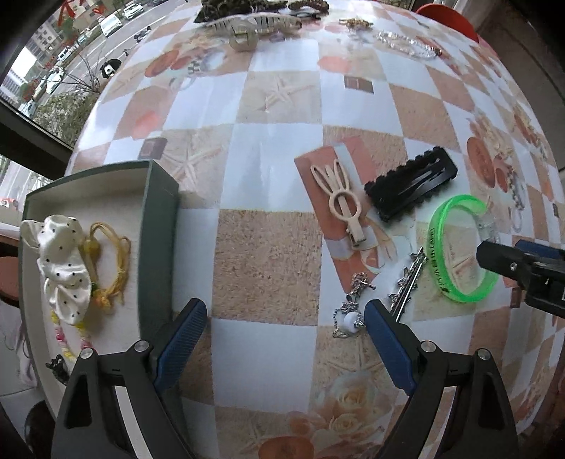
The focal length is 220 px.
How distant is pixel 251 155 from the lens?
5.32 inches

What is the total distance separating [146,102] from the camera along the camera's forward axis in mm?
146

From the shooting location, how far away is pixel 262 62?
0.15 m

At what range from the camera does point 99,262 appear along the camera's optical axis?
0.400 feet

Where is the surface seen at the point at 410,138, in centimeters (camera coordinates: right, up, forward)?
(9.7, 7.9, 13.5)

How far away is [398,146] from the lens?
5.26 inches

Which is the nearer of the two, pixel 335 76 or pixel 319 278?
pixel 319 278

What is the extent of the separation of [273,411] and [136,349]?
0.10m

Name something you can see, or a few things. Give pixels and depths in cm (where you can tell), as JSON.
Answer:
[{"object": "yellow cord tie", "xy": [113, 261]}, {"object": "silver spiky clip", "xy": [409, 278], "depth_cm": 11.7}, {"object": "grey tray", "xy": [161, 247], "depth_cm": 11.1}, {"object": "cream hair clip", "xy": [340, 201], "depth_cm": 12.6}, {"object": "white dotted scrunchie", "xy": [61, 268]}, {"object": "checkered tablecloth", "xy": [265, 261], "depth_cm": 12.5}]

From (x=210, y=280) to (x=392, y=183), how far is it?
0.419ft

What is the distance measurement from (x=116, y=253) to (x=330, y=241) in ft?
0.49

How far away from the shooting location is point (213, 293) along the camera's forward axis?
123 millimetres

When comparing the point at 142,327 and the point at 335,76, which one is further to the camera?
the point at 335,76

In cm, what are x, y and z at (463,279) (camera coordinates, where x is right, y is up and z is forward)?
(13.1, -2.8, 11.8)

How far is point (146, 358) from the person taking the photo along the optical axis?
0.06 meters

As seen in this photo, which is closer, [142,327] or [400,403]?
[142,327]

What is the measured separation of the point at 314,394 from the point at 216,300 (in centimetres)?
8.6

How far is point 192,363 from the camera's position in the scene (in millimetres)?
117
